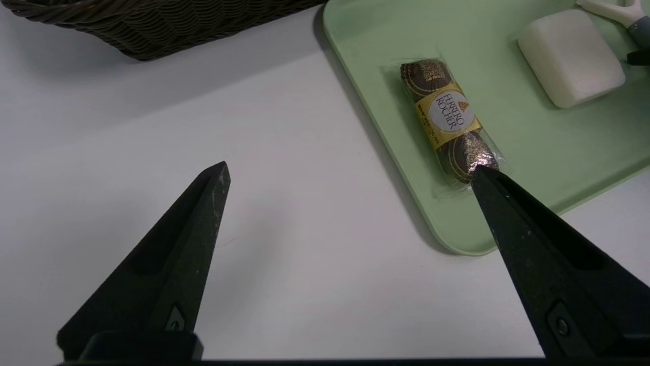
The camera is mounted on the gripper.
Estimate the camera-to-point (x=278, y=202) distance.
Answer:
Around 265 mm.
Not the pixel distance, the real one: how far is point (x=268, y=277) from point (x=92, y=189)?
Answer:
Around 156 mm.
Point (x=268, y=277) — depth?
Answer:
Around 249 mm.
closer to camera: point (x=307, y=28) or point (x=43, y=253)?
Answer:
Point (x=43, y=253).
